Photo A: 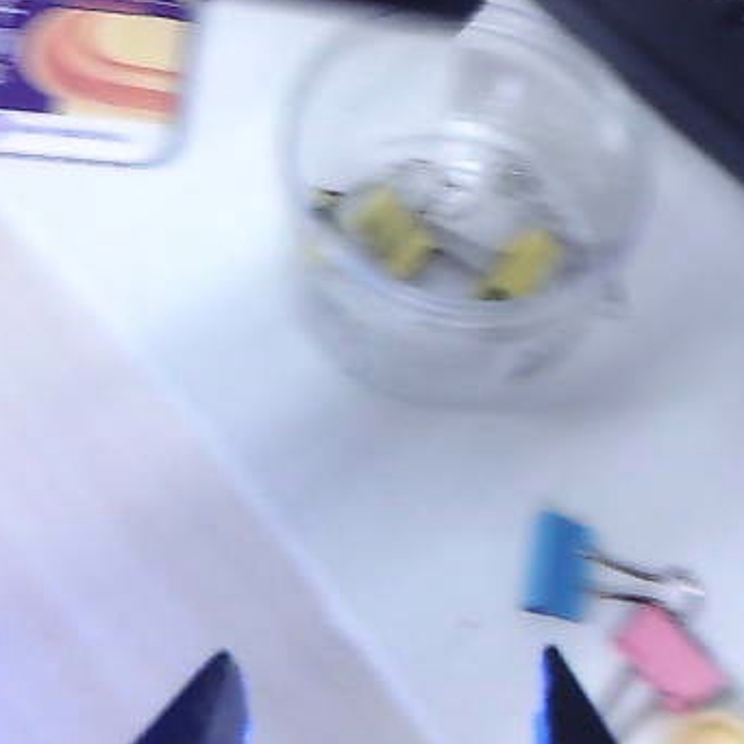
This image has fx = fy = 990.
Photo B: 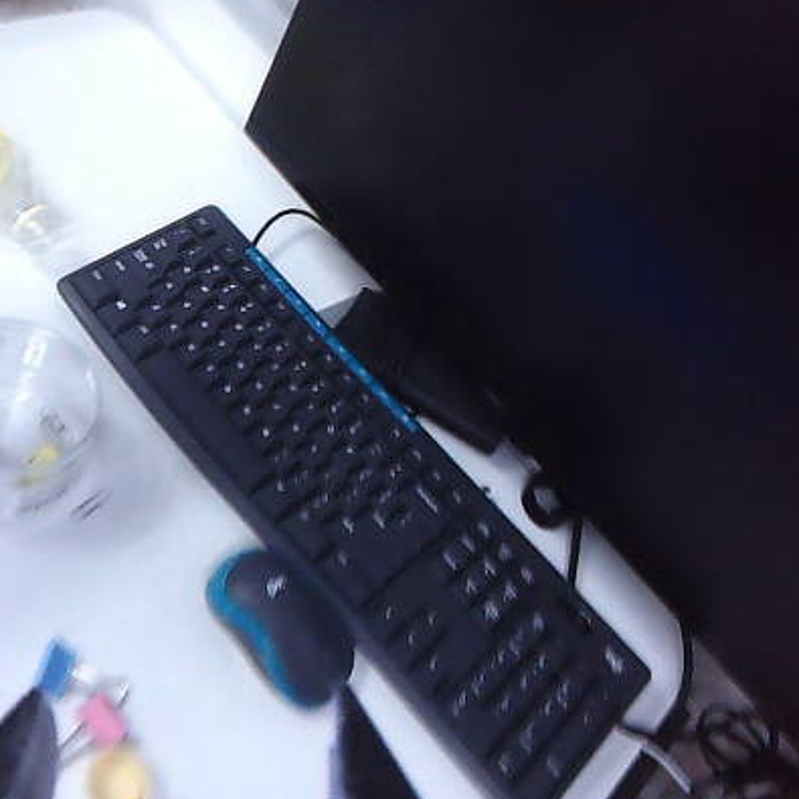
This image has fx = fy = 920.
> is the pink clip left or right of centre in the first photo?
right
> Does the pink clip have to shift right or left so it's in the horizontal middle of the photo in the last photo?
right
